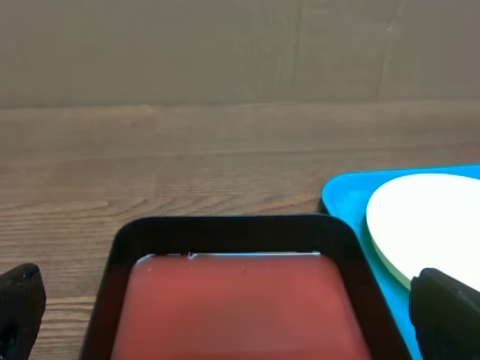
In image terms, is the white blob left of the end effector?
Nope
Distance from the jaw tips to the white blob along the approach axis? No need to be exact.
Approximately 22 cm
